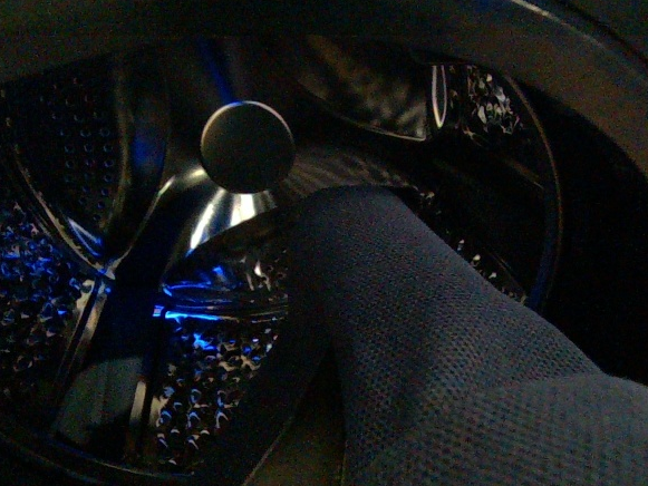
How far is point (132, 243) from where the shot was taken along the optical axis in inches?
20.75

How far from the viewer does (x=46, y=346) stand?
1.333 feet

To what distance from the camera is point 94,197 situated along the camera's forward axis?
49.9 centimetres

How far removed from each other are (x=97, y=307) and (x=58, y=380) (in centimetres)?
10.8

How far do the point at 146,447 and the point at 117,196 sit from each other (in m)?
0.273

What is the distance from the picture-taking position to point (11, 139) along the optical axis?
44.2 cm

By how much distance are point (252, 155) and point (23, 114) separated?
238mm

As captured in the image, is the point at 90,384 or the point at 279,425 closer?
the point at 279,425

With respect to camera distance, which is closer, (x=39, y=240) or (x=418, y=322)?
(x=418, y=322)

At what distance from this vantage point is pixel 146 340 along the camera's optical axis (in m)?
0.491

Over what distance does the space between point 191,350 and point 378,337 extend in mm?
482

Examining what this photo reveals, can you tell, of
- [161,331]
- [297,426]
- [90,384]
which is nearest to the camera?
[297,426]

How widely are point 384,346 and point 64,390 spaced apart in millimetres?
423

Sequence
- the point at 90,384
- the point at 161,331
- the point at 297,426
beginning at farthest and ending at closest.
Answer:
1. the point at 161,331
2. the point at 90,384
3. the point at 297,426

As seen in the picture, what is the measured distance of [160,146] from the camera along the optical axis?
0.499 metres

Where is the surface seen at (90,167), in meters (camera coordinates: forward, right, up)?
(0.486, -0.258, 0.083)

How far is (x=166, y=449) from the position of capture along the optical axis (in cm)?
39.6

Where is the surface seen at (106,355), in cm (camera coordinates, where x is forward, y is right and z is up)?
(44.6, -22.3, -11.5)

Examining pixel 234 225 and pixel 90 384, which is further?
pixel 234 225

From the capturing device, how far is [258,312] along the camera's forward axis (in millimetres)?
577

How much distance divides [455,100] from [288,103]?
0.653 ft

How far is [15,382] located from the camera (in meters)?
0.362

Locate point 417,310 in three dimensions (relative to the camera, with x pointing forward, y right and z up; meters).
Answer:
(0.073, 0.015, -0.011)
